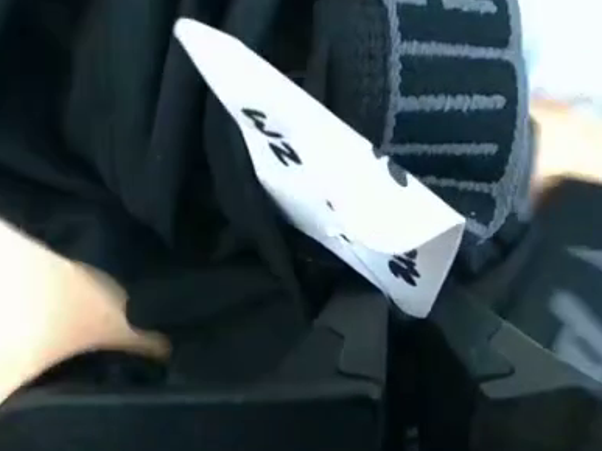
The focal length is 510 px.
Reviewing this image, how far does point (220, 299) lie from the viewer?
12.4cm

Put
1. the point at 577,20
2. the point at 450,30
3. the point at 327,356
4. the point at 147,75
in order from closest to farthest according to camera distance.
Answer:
the point at 327,356, the point at 450,30, the point at 147,75, the point at 577,20

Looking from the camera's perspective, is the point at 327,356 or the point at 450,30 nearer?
the point at 327,356

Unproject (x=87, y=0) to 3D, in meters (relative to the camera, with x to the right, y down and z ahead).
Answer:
(-0.052, -0.056, 0.126)

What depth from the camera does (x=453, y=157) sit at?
90 mm

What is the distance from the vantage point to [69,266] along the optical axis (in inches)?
5.57

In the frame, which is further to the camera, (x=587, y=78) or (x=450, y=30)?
(x=587, y=78)

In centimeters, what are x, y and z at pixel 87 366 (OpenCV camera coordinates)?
(-5.7, 3.8, 14.2)

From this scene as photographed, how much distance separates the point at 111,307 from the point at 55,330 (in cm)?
1.6

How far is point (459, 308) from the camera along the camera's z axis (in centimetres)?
7.8

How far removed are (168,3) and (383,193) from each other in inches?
3.09

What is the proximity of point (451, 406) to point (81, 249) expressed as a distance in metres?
0.103

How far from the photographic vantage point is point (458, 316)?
76 millimetres

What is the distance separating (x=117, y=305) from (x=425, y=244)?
99mm

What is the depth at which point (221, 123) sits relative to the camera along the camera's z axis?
0.358 feet

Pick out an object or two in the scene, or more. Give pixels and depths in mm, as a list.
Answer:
- black garment (111, 143): 125 mm

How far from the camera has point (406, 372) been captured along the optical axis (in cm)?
8.9

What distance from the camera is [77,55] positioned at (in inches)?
5.04
